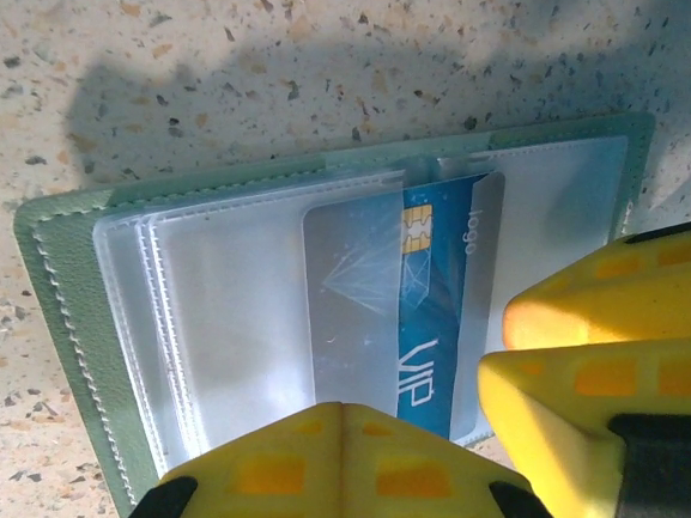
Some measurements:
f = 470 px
the spot at (356, 372) depth value (cm) = 12
the spot at (490, 182) / the spot at (356, 372) distance (cm) = 6
distance from camera to the spot at (120, 456) (cm) = 11
the spot at (592, 107) distance from lens (cm) = 13
the spot at (471, 329) depth from viewpoint (cm) = 13
measured depth of the spot at (480, 473) (cm) = 7
distance from camera to the spot at (490, 182) (cm) = 12
the spot at (614, 477) depth from viewpoint (cm) = 7
